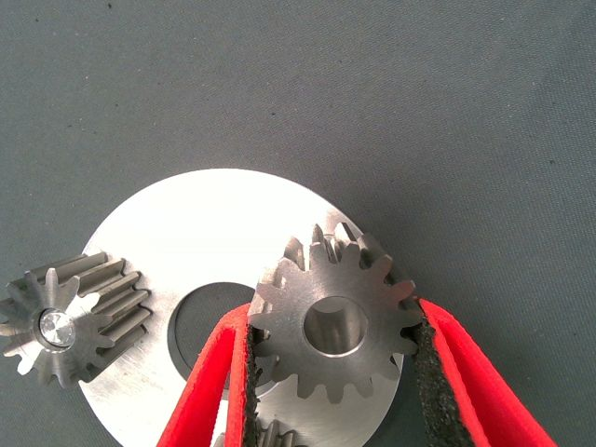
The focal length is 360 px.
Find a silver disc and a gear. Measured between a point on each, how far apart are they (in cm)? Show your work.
Silver disc: pixel (199, 228), depth ≈ 13.8 cm
Gear: pixel (75, 316), depth ≈ 11.6 cm
Gap in the image plane ≈ 4.5 cm
Depth gap = 13.8 - 11.6 = 2.2 cm
Distance = √(gap in the image plane² + depth gap²) = √(4.5² + 2.2²) = 5.0 cm
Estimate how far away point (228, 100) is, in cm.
13.8
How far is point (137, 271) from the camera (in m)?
0.142
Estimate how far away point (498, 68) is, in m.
0.130
